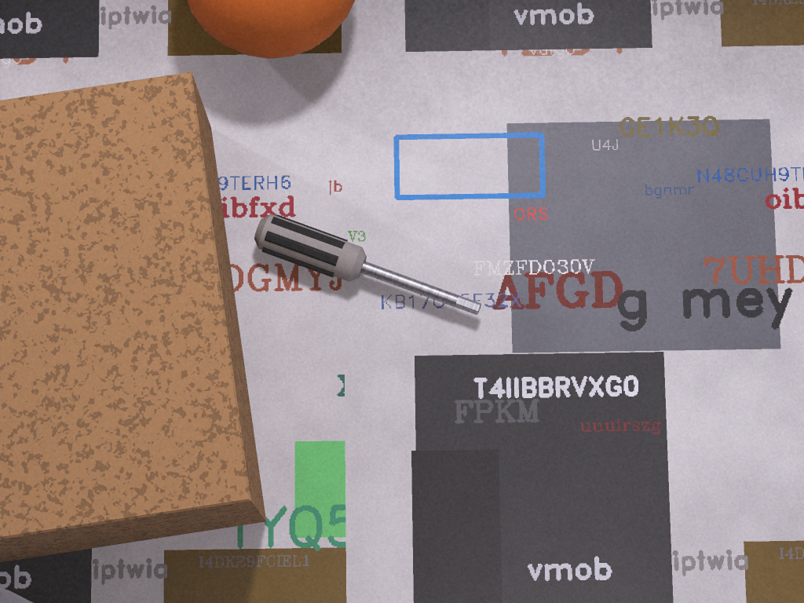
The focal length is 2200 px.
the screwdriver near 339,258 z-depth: 91.1 cm.
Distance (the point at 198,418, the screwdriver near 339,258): 11.3 cm.
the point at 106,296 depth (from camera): 84.2 cm.
